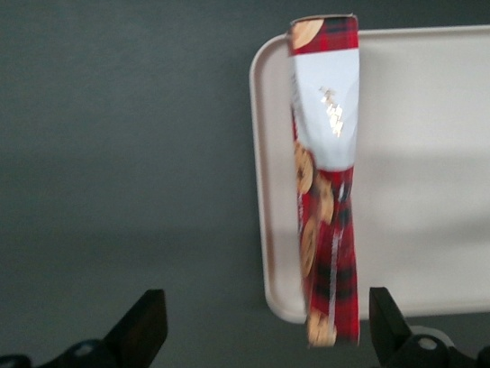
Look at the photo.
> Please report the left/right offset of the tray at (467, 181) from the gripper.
17.8 centimeters to the right
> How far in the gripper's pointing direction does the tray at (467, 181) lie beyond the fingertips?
Roughly 16.6 centimeters
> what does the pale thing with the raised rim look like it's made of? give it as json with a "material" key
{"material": "plastic"}
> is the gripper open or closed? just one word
open
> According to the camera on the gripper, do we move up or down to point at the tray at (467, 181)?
Up
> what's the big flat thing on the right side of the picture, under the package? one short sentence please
it's a light beige tray with rounded corners.
